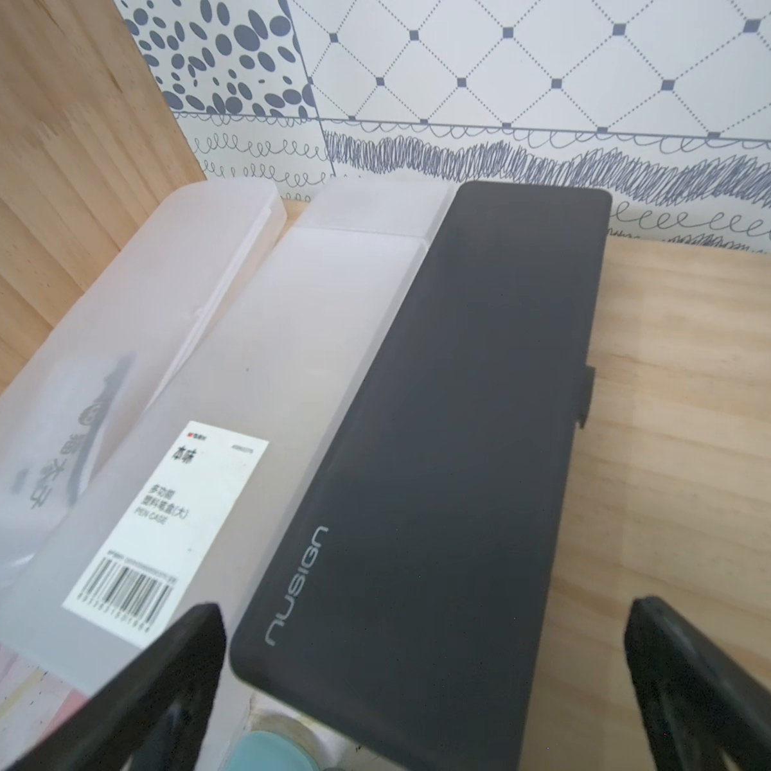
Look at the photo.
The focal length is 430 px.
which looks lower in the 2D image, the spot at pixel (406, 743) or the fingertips the spot at pixel (406, 743)
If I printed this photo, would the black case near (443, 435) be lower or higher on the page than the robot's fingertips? higher
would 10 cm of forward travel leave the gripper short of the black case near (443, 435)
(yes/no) no
